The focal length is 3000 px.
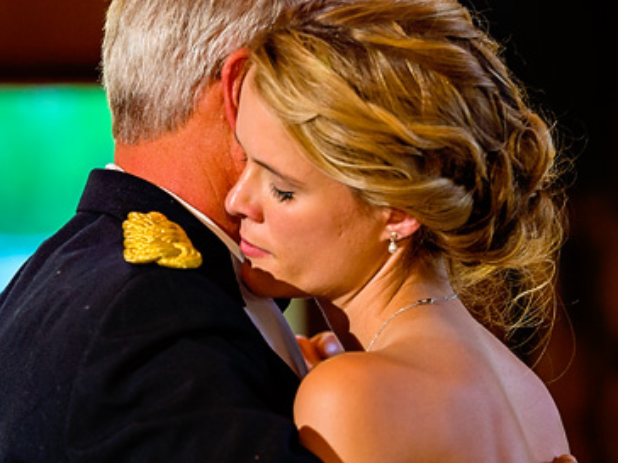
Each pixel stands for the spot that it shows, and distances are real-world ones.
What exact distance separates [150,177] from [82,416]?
632 millimetres

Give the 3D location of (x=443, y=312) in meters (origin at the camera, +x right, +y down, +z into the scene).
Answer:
(0.13, 0.08, 2.96)

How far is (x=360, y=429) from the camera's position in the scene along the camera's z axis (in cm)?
256

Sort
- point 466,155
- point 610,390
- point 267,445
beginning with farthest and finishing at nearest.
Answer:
point 610,390 > point 466,155 > point 267,445

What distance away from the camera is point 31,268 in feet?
10.00

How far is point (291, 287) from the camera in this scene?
2.97 meters

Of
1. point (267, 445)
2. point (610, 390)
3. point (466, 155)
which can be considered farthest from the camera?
point (610, 390)

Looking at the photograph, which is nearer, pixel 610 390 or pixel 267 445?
pixel 267 445

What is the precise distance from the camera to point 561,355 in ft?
32.0

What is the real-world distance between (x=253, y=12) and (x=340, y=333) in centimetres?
42

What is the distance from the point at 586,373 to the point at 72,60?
2040 millimetres

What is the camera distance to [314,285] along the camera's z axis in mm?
2964

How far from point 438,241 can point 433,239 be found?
13mm

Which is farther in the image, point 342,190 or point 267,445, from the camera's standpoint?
point 342,190

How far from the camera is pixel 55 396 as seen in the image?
8.61ft

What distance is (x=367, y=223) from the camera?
2897 mm

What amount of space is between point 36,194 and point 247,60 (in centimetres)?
673

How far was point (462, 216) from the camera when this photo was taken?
2.90 m

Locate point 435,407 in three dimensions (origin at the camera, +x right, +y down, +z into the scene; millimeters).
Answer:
(113, 158, 2684)

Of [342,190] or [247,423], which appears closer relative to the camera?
[247,423]

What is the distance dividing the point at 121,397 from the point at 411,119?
1.35 ft

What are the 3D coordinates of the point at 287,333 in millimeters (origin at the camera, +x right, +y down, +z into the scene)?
(-23, 111, 3258)

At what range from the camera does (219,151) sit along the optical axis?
10.1 ft
